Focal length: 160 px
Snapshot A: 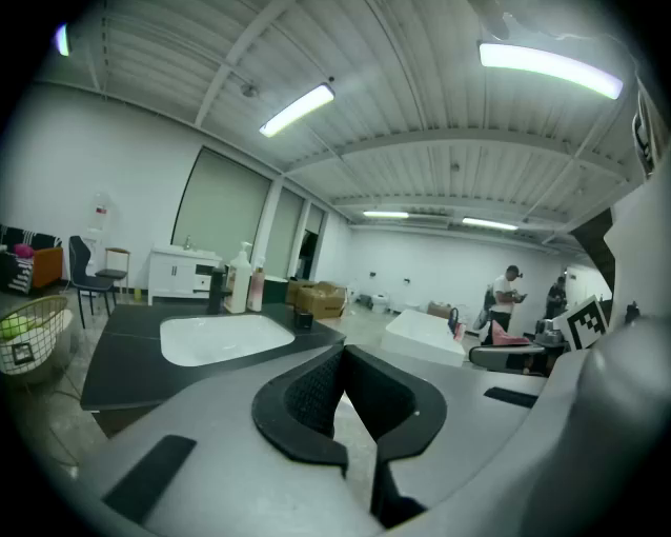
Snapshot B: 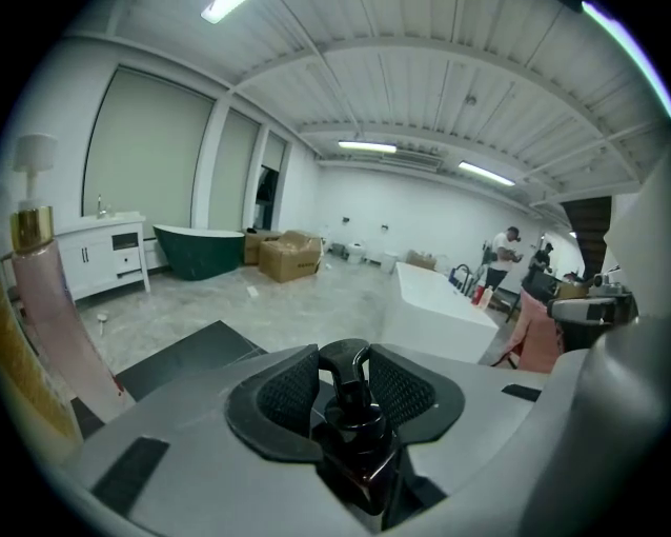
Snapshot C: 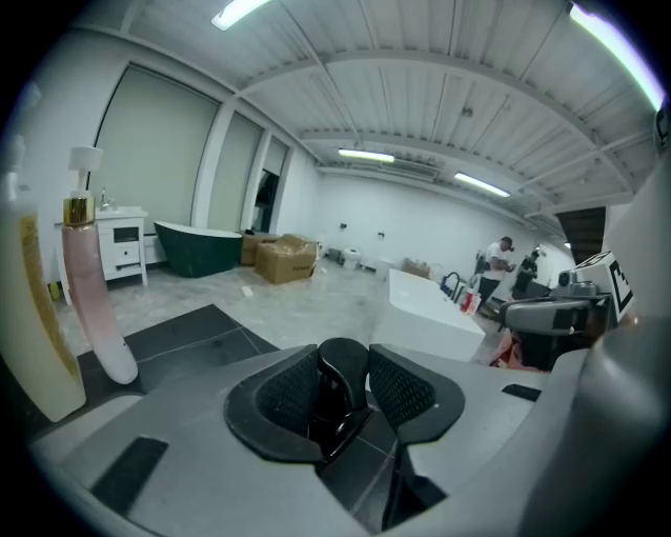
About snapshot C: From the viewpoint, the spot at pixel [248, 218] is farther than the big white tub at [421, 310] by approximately 1.75 m.
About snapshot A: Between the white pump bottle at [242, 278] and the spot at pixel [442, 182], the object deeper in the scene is the spot at pixel [442, 182].
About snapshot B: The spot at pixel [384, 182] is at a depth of 3.86 m.
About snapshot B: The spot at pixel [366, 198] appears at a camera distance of 4.11 m.
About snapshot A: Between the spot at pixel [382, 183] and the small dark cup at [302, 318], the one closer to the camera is the small dark cup at [302, 318].
